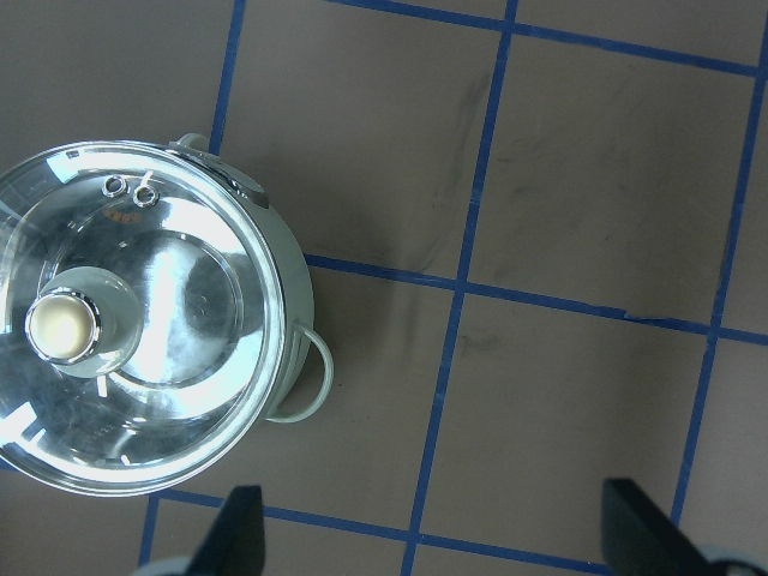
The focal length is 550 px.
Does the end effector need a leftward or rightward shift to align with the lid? Left.
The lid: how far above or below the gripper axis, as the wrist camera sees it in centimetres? Up: 2.4 cm.
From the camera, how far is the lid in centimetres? 35.0 cm.
